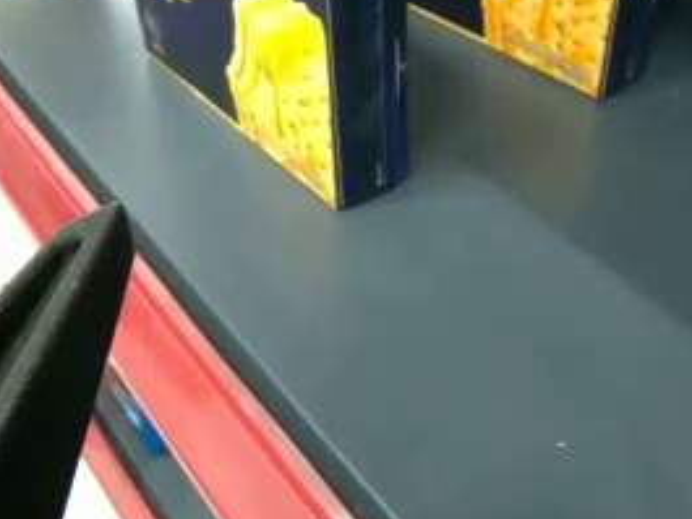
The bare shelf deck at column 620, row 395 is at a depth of 24.0 centimetres.
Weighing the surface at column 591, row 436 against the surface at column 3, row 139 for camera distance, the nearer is the surface at column 591, row 436.
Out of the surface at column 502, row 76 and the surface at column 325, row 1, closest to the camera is the surface at column 325, row 1.
